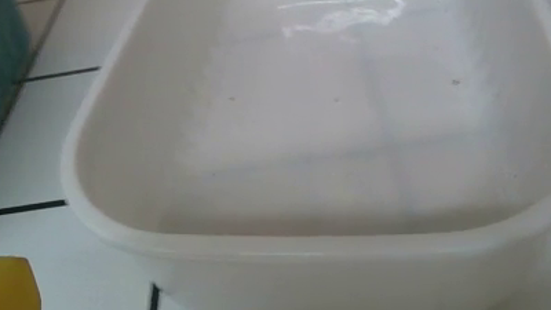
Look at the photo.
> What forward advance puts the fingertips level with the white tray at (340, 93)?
around 0.173 meters
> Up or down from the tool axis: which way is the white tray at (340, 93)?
down
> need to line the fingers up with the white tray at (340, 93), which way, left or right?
right
